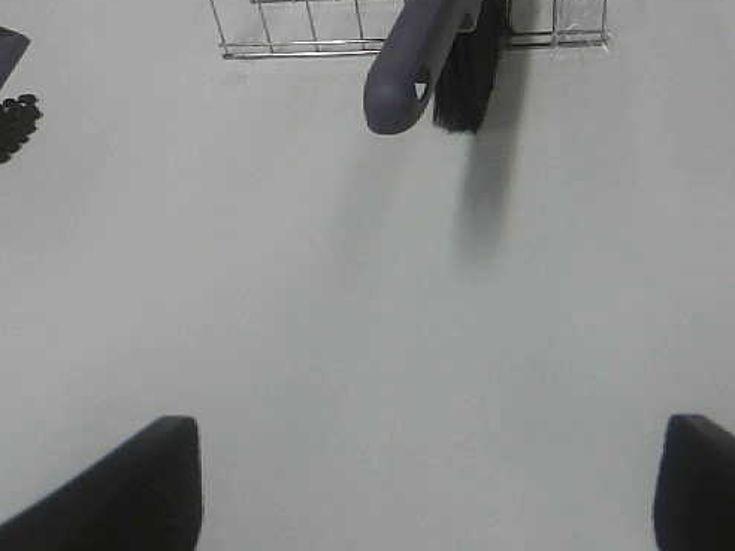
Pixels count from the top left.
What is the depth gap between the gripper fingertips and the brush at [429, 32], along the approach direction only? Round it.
The brush at [429, 32]: 27 cm.
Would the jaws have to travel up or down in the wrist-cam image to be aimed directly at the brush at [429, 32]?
Looks like up.
